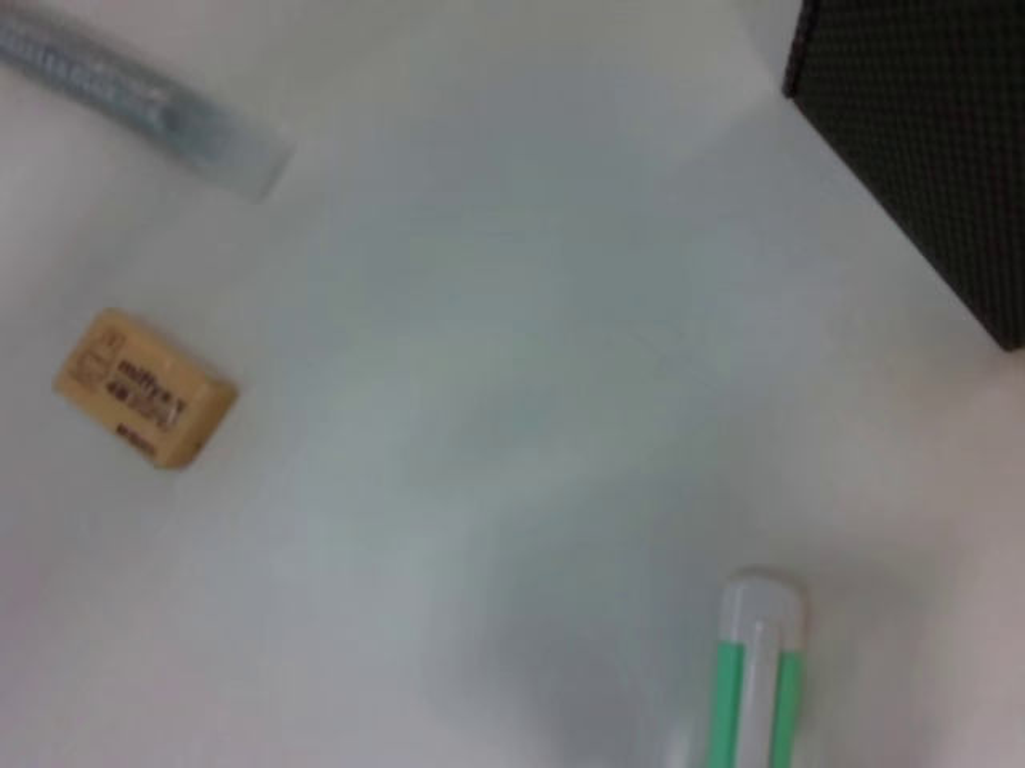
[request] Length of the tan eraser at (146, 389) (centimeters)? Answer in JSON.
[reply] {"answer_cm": 3.4}
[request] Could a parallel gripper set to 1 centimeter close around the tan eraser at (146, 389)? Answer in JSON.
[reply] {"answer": false}
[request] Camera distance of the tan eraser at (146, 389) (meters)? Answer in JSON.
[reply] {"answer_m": 0.205}
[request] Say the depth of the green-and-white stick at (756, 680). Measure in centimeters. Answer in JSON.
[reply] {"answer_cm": 18.0}
